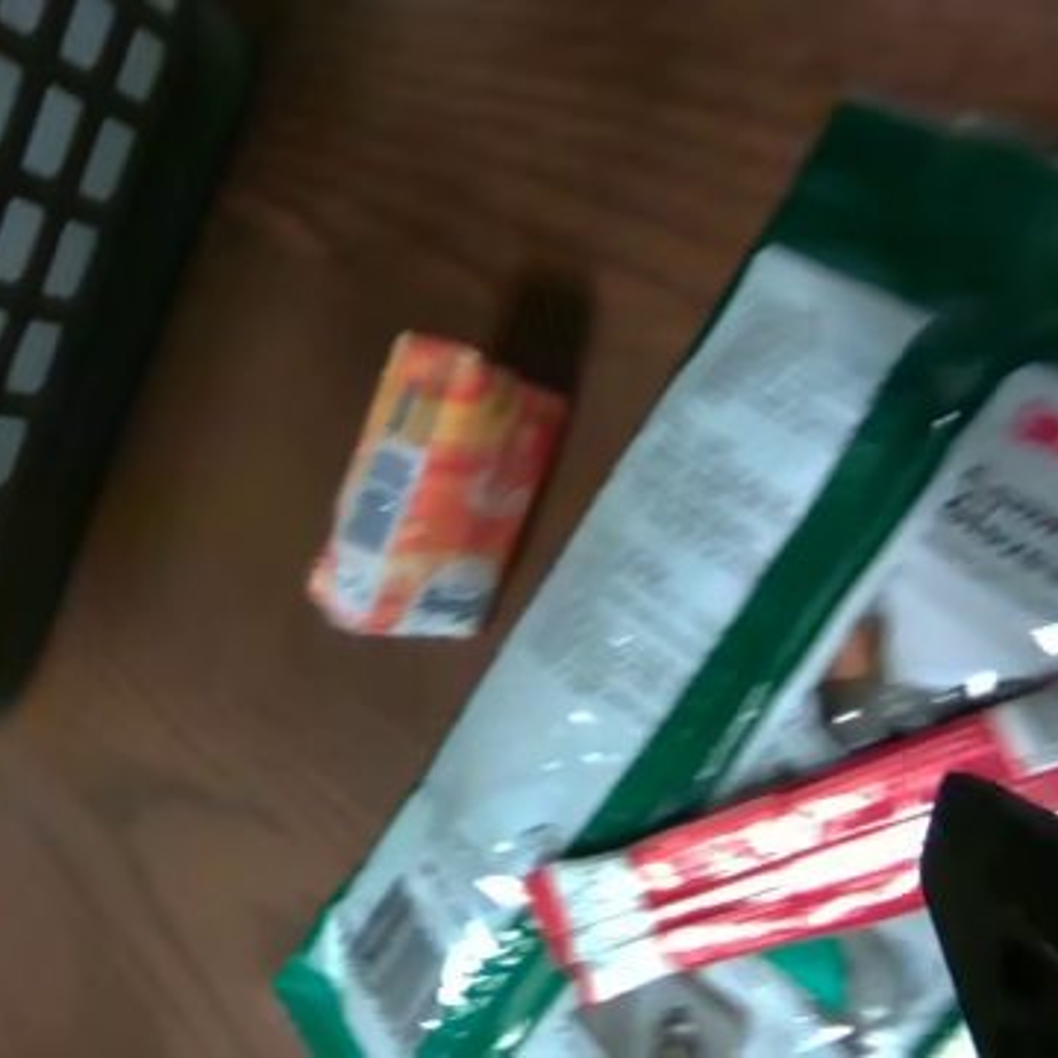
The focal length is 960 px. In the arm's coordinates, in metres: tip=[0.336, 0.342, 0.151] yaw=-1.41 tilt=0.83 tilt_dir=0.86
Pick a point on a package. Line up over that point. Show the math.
Package: pixel (756, 501)
Going straight down, the gripper lands at: (781, 783)
Gap right in the image ~ -0.006 m
Gap up in the image ~ 0.063 m
Image right, in the arm's axes = (cos(yaw), sin(yaw)) = (cos(-1.41), sin(-1.41)) = (0.160, -0.987)
Image up, in the arm's axes = (-sin(yaw), cos(yaw)) = (0.987, 0.160)
Move = gap right * image right + gap up * image up = -0.006 * (0.160, -0.987) + 0.063 * (0.987, 0.160) = (0.061, 0.016) m
Target = tip + move = (0.336, 0.342) + (0.061, 0.016) = (0.397, 0.358) m
Length of the move = sqrt(0.061**2 + 0.016**2) = 0.063 m
Lined up before moving (within 0.02 m)? 0.063 >= 0.02, so no
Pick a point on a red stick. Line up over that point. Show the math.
Red stick: pixel (839, 836)
Going straight down, the gripper lands at: (781, 783)
Gap right in the image ~ 0.011 m
Gap up in the image ~ -0.009 m
Image right, in the arm's axes = (cos(yaw), sin(yaw)) = (cos(-1.41), sin(-1.41)) = (0.160, -0.987)
Image up, in the arm's axes = (-sin(yaw), cos(yaw)) = (0.987, 0.160)
Move = gap right * image right + gap up * image up = 0.011 * (0.160, -0.987) + (-0.009) * (0.987, 0.160) = (-0.007, -0.012) m
Target = tip + move = (0.336, 0.342) + (-0.007, -0.012) = (0.329, 0.330) m
Length of the move = sqrt((-0.007)**2 + (-0.012)**2) = 0.014 m
Lined up before moving (within 0.02 m)? 0.014 < 0.02, so yes
